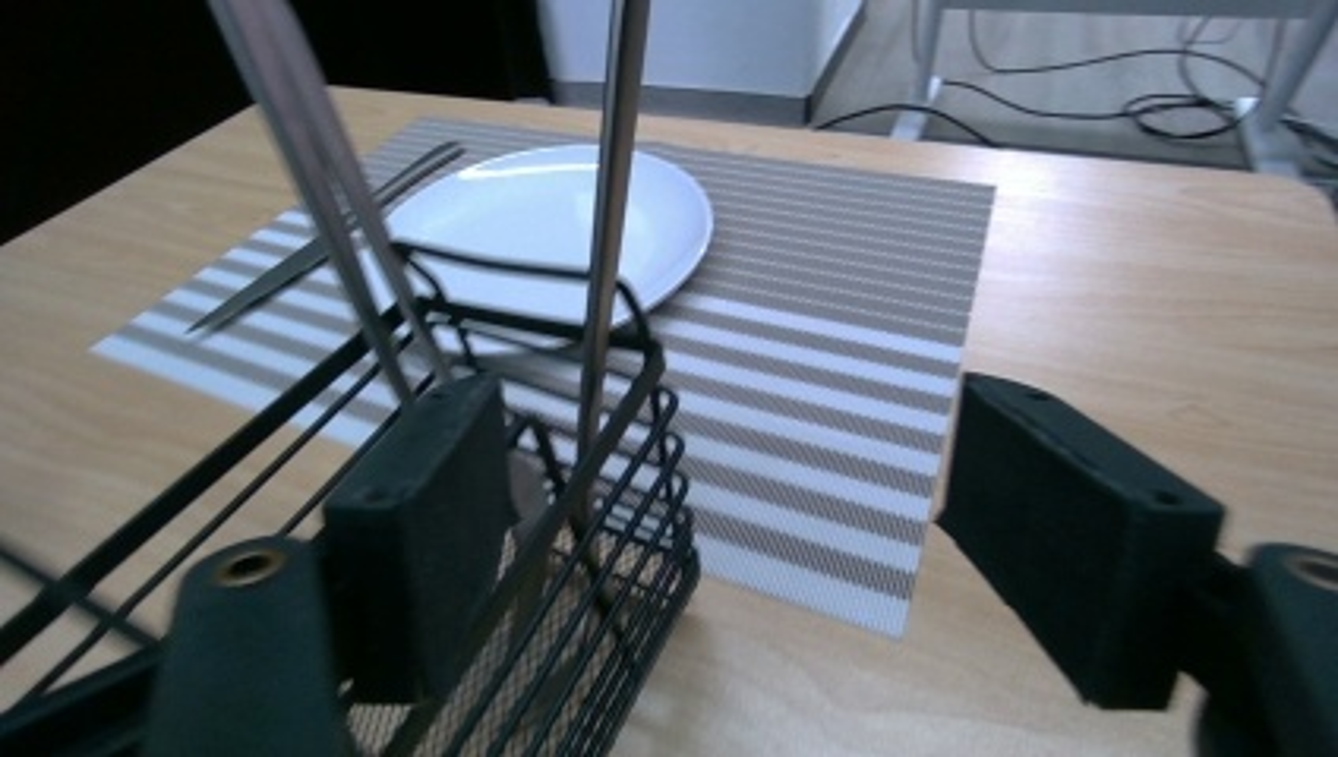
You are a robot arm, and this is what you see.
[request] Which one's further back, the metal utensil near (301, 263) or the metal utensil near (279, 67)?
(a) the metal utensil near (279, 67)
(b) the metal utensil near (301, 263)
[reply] (b) the metal utensil near (301, 263)
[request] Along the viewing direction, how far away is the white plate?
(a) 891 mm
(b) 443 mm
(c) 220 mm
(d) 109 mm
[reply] (b) 443 mm
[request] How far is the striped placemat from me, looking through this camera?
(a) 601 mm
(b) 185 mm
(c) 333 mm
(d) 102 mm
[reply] (c) 333 mm
